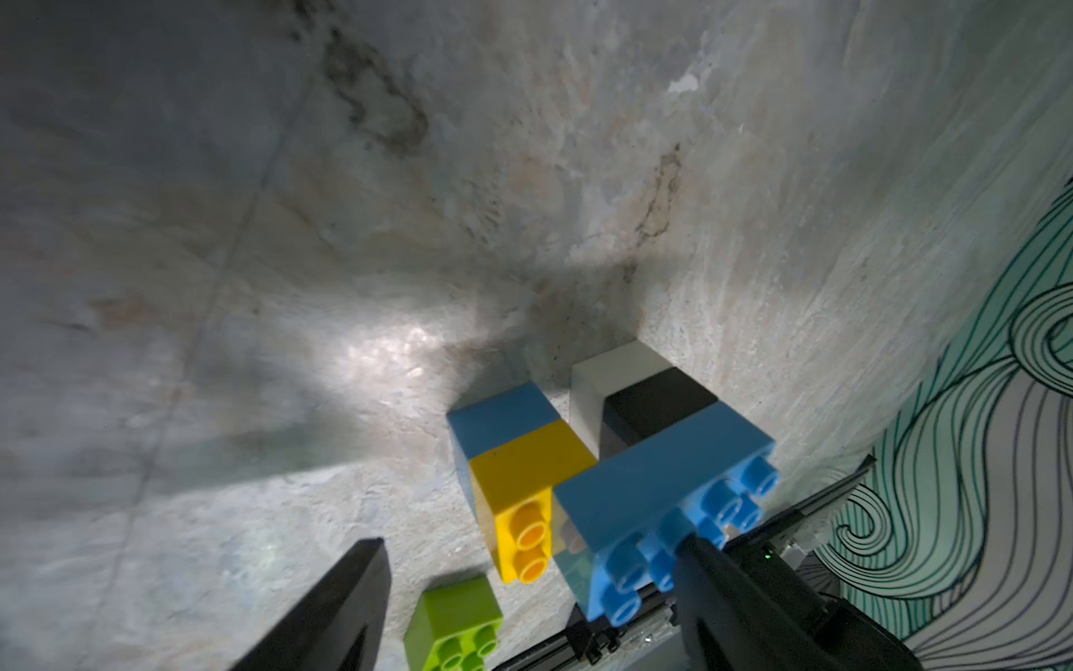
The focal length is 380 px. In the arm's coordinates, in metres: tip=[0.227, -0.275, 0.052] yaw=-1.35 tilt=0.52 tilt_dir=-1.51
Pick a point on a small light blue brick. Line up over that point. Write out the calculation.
Small light blue brick: pixel (676, 487)
Spot straight below the gripper: (522, 541)
Error right in the image ≈ 0.036 m
Error up in the image ≈ 0.013 m
Image right, in the arm's axes = (cos(yaw), sin(yaw)) = (cos(-1.35), sin(-1.35)) = (0.219, -0.976)
Image up, in the arm's axes = (-sin(yaw), cos(yaw)) = (0.976, 0.219)
Move = error right × image right + error up × image up = 0.036 × (0.219, -0.976) + 0.013 × (0.976, 0.219) = (0.021, -0.032) m
Goal = tip + move = (0.227, -0.275) + (0.021, -0.032) = (0.248, -0.307) m
Distance to move = √(0.021² + (-0.032)²) = 0.038 m
Lined up before the move (within 0.02 m)? 0.038 ≥ 0.02, so no
